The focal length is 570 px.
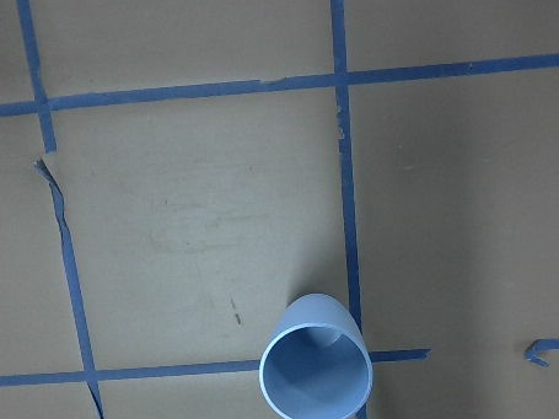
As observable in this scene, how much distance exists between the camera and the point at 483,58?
1.464 feet

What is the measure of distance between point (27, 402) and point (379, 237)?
0.35 m

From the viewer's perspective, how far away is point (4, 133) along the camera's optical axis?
482 mm

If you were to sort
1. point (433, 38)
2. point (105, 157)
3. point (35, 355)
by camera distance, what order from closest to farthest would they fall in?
1. point (433, 38)
2. point (105, 157)
3. point (35, 355)

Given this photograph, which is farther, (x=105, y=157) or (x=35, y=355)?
(x=35, y=355)

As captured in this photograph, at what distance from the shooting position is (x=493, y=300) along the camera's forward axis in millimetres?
479

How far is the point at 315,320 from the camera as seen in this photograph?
0.39m

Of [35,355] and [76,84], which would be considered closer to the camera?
[76,84]

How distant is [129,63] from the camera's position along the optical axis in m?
0.47

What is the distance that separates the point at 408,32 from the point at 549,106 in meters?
0.13

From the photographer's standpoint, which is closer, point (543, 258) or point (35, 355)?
point (543, 258)

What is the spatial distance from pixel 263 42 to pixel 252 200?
0.13 m

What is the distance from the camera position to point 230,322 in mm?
499

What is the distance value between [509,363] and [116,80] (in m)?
0.41

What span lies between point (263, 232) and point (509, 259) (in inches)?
8.24

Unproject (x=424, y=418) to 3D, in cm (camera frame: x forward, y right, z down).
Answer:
(50.2, 13.2, 19.0)

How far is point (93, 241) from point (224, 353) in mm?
148

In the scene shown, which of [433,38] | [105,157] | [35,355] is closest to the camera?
[433,38]

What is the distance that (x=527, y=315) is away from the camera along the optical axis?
1.573 feet

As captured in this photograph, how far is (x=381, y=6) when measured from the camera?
1.461 feet

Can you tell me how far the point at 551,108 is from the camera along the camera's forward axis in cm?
44.9

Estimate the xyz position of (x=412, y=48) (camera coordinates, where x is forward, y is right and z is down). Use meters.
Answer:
(0.449, 0.104, -0.125)

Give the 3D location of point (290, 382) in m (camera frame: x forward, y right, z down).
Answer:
(0.437, 0.009, 0.135)
